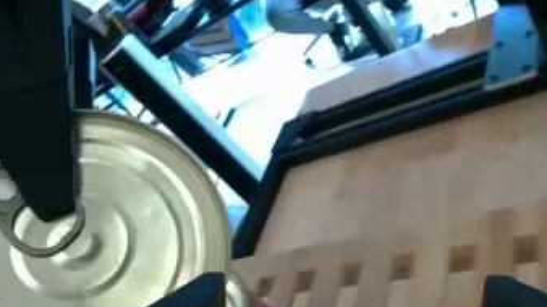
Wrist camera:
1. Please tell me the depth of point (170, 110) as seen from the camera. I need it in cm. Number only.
232.3
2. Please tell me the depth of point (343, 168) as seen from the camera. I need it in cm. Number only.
60.0
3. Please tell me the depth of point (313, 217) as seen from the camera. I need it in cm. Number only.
57.2
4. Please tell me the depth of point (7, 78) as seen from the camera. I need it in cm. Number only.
15.0
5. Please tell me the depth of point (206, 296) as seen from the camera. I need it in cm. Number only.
9.0
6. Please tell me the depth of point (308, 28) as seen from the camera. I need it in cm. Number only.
288.0
